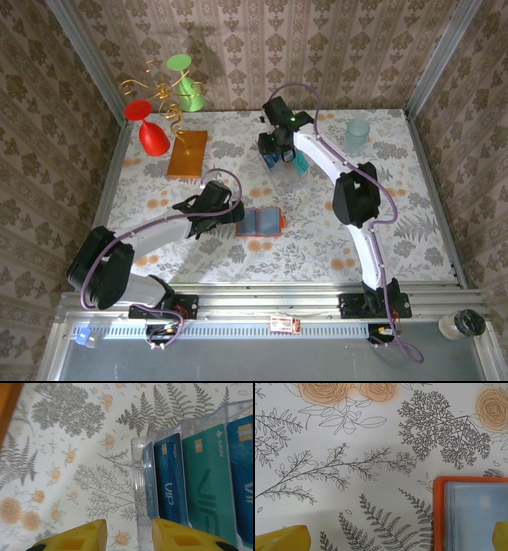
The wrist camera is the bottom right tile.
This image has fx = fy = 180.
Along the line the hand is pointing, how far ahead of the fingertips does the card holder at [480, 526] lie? 3.7 centimetres
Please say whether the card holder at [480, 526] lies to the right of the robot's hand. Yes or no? yes
